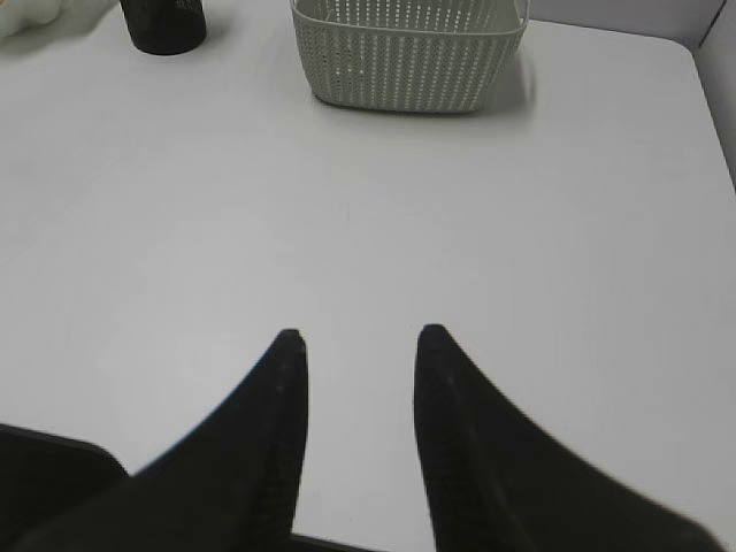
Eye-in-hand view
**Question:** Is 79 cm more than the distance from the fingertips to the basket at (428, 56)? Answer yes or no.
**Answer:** Yes.

